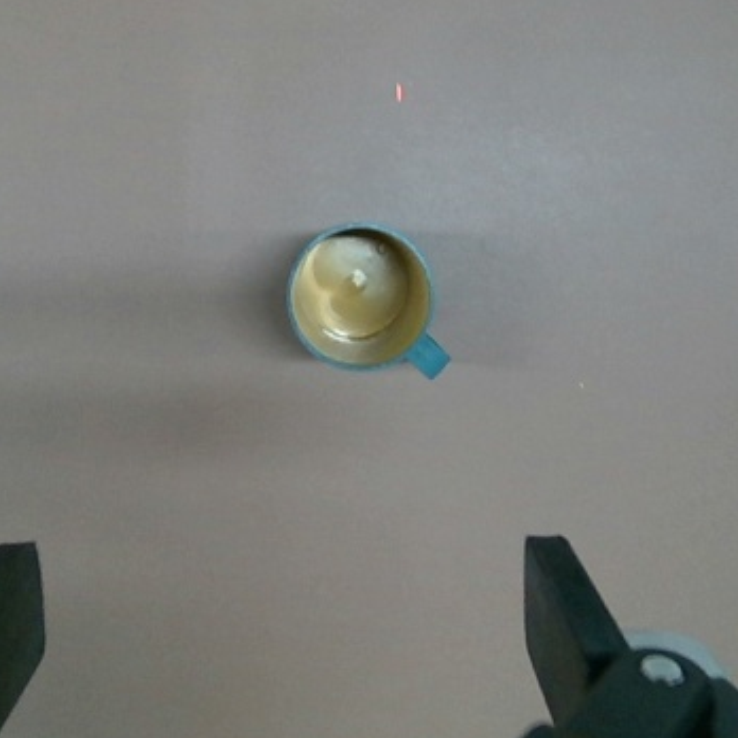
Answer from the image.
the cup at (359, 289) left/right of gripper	Right
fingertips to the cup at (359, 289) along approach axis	15.1 inches
